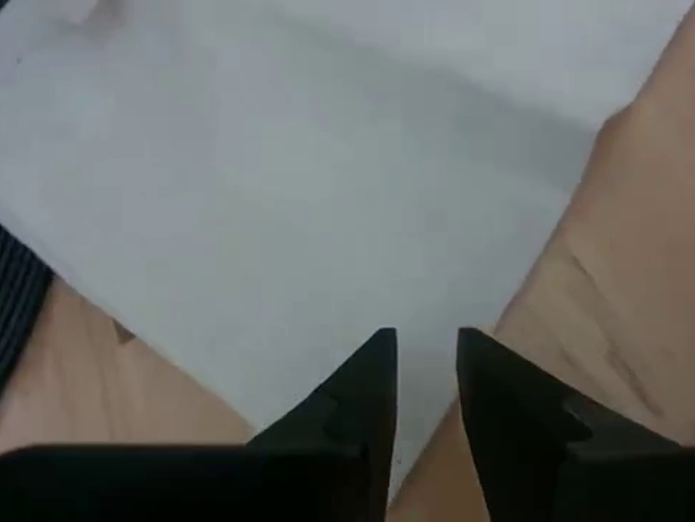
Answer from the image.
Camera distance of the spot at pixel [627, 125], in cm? 12.7 cm
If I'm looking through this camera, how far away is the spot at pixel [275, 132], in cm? 16.1 cm
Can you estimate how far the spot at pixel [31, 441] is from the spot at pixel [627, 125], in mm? 204 mm
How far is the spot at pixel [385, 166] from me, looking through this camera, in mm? 146 mm
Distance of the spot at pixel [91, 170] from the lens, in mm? 180 mm
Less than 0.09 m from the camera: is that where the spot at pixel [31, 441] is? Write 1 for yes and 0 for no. 0
